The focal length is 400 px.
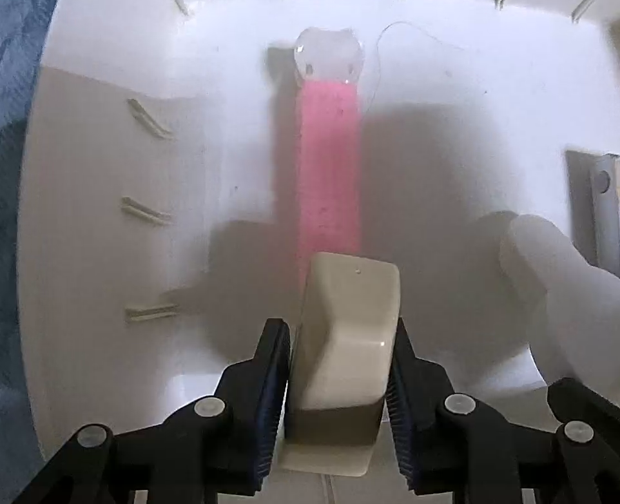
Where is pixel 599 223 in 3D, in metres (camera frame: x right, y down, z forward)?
(0.138, -0.012, 0.153)

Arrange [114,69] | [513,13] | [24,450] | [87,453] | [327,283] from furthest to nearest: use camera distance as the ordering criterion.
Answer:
[513,13] → [24,450] → [114,69] → [327,283] → [87,453]

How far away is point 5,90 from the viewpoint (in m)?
0.155

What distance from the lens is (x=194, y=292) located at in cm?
15.1

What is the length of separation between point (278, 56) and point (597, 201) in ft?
0.545

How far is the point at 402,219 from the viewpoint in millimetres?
157

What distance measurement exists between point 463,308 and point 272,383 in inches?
3.86

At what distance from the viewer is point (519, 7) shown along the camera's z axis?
0.167m

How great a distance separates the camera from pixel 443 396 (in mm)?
80

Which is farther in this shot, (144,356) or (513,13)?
(513,13)

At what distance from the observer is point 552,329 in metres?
0.116

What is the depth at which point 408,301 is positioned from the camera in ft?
0.506

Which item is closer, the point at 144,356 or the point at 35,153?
the point at 35,153

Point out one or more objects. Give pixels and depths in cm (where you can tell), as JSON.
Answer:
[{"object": "cream rectangular block", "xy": [345, 334], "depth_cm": 7.6}, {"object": "clear cap", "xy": [328, 56]}]

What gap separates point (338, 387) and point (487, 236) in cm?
11.1

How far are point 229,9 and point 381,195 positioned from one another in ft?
0.377

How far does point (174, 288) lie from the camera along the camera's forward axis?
151 mm

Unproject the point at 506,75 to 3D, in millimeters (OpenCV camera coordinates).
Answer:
(97, -87, 165)
